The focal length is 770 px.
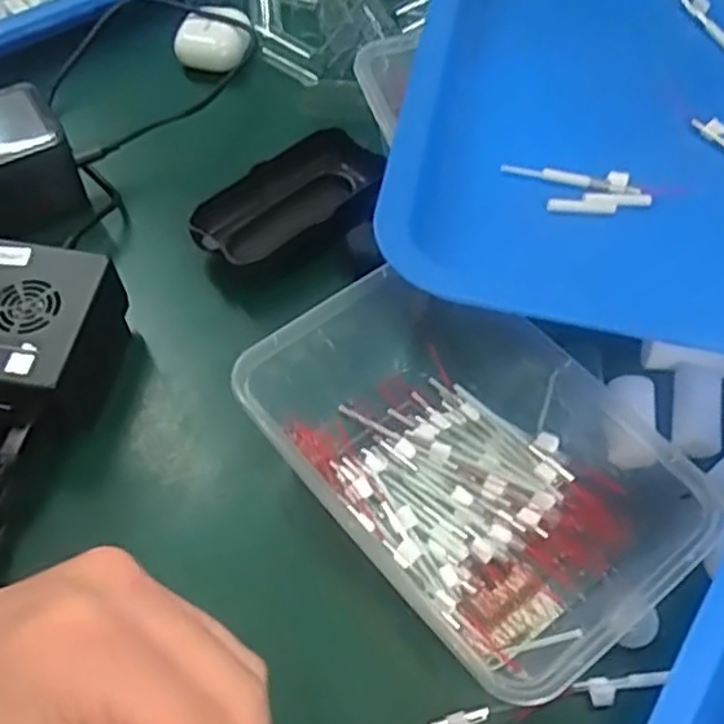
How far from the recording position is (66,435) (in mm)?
351

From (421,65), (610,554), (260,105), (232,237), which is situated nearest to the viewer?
(610,554)

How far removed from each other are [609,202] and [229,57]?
27.0 cm

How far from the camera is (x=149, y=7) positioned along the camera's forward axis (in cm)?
50.5

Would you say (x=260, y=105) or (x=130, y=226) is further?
(x=260, y=105)

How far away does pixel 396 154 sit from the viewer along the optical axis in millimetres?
327

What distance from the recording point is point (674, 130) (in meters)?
0.393

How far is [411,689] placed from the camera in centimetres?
30.5

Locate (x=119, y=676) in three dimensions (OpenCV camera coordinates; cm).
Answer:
(-5.3, 6.9, 16.2)

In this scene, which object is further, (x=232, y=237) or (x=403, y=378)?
(x=232, y=237)

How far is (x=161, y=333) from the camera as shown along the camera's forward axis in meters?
0.393

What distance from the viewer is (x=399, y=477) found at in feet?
1.112

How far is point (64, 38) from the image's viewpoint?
0.512 m

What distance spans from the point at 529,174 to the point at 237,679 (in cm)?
26.7

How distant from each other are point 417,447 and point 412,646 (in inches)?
3.43

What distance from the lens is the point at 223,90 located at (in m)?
0.479

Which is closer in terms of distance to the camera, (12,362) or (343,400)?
(12,362)

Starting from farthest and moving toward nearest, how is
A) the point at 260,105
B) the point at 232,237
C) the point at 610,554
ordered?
1. the point at 260,105
2. the point at 232,237
3. the point at 610,554

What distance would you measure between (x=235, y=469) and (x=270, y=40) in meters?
0.301

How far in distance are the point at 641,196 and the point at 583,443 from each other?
0.383ft

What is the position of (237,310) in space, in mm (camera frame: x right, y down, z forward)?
(-66, -26, 401)

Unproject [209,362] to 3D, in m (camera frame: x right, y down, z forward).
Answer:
(-0.077, 0.001, 0.382)

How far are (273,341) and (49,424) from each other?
0.386 ft
